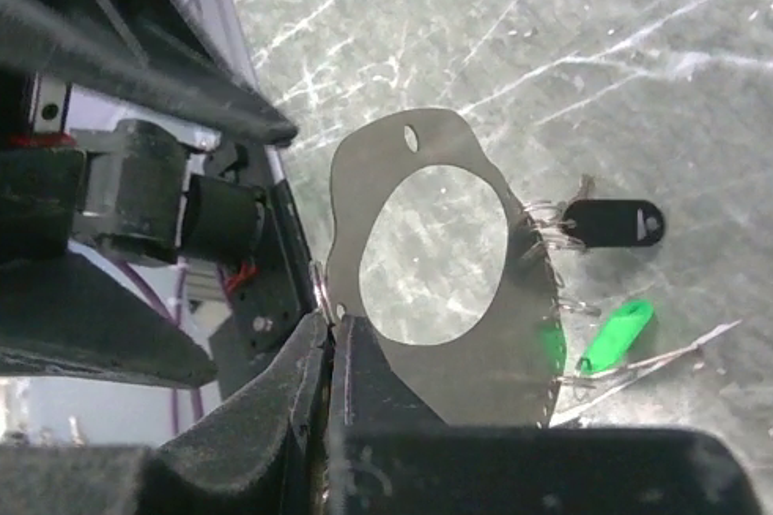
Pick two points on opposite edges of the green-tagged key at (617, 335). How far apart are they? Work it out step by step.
Actual size: about 4.3 cm
Edge pixels: (587, 375), (643, 301)
Size in the image = sqrt((643 - 587)^2 + (375 - 301)^2) = 93 px
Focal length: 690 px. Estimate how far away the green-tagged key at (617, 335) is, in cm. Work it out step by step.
Depth = focal length * actual size / size in the image = 690 * 4.3 / 93 = 31.9 cm
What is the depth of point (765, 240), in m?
0.279
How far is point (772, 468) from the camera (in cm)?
26.2
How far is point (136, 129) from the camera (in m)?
0.437
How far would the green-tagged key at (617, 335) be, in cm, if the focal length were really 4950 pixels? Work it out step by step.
Depth = focal length * actual size / size in the image = 4950 * 4.3 / 93 = 228.9 cm
